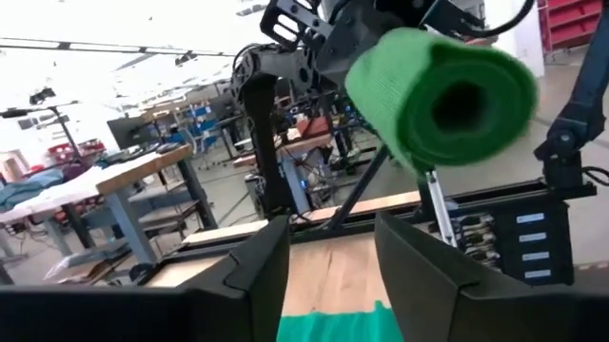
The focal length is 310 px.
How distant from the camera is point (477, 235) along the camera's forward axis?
0.65 metres

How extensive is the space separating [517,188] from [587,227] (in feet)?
4.71

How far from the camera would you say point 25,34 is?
314.7 centimetres

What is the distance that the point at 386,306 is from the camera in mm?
473

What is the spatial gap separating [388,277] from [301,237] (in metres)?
0.67

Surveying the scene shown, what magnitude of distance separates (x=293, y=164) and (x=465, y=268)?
229.2 centimetres

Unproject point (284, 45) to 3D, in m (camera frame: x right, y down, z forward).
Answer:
(-0.019, -0.112, 0.268)

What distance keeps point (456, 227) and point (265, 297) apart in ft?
2.19

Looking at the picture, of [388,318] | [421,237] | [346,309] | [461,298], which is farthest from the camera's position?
[346,309]

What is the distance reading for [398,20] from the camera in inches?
9.78

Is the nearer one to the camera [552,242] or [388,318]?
[388,318]

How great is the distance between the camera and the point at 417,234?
85 mm

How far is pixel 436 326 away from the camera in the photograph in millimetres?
68

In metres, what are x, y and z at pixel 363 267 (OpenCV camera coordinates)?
(0.109, 0.178, 0.583)

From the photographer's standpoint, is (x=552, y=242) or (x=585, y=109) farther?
(x=552, y=242)

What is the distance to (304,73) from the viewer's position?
36.7 centimetres

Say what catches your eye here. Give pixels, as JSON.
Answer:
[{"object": "thick roll", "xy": [438, 90]}]

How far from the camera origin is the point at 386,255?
0.10 metres
